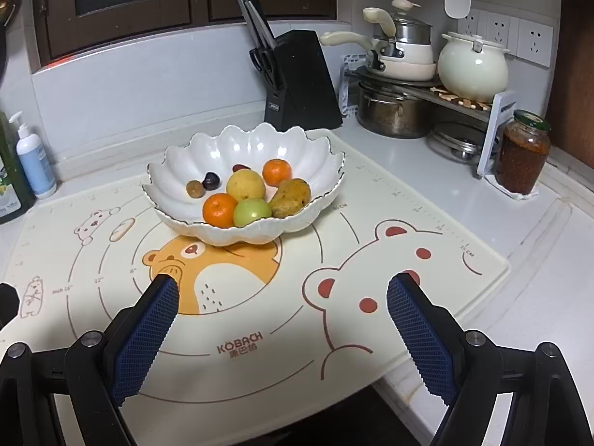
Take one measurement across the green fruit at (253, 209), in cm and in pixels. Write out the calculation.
Real size ≈ 4.4 cm
Endpoints: (233, 217), (268, 204)
Size in the image = √((268 − 233)² + (217 − 204)²) = 37 px
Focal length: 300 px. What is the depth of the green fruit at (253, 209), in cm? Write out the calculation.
Distance = focal length × real size / size in the image = 300 × 4.4 / 37 = 35.7 cm
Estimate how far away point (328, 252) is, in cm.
35.7
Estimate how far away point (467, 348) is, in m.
0.07
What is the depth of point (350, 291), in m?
0.30
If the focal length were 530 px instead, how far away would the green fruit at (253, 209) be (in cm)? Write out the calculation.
Distance = focal length × real size / size in the image = 530 × 4.4 / 37 = 63.0 cm
